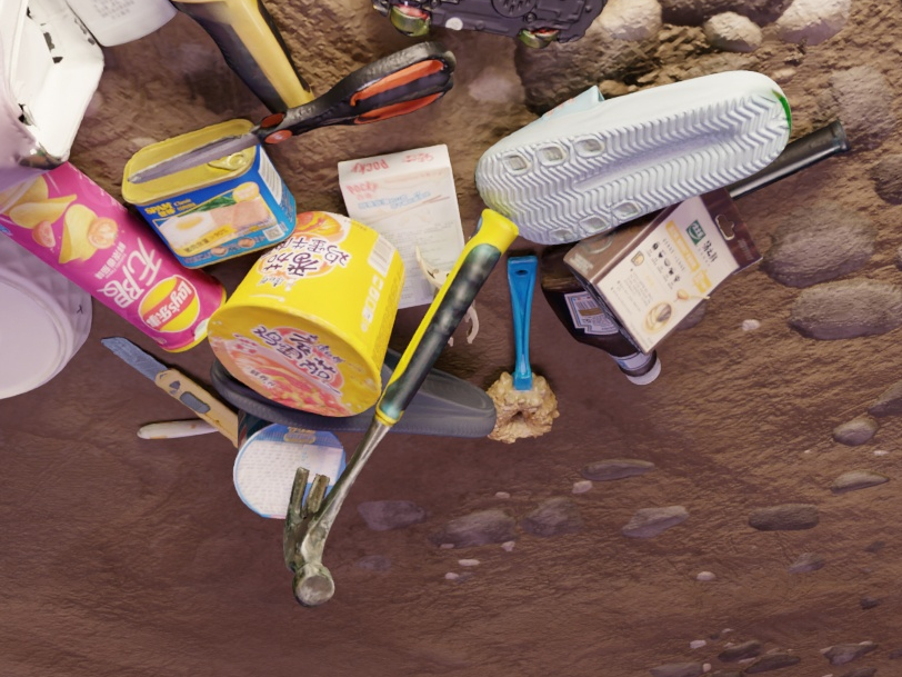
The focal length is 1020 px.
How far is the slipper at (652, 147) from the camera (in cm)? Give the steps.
Opposite edges: (483, 203), (782, 90)
True size parallel to the image plane ≈ 23.2 cm
Apparent size = √((782 - 483)² + (203 - 90)²) = 320 px
Distance from the camera = focal length × true size / apparent size = 1020 × 23.2 / 320 = 74.0 cm
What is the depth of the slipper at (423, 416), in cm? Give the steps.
Opposite edges: (213, 385), (490, 398)
True size parallel to the image plane ≈ 24.6 cm
Apparent size = √((490 - 213)² + (398 - 385)²) = 277 px
Distance from the camera = focal length × true size / apparent size = 1020 × 24.6 / 277 = 90.6 cm
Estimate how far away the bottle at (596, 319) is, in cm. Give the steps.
Opposite edges: (542, 253), (647, 384)
True size parallel to the image plane ≈ 15.1 cm
Apparent size = √((647 - 542)² + (384 - 253)²) = 168 px
Distance from the camera = focal length × true size / apparent size = 1020 × 15.1 / 168 = 91.7 cm
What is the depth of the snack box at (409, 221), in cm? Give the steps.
Opposite edges: (390, 153), (419, 306)
True size parallel to the image plane ≈ 12.5 cm
Apparent size = √((419 - 390)² + (306 - 153)²) = 156 px
Distance from the camera = focal length × true size / apparent size = 1020 × 12.5 / 156 = 81.7 cm
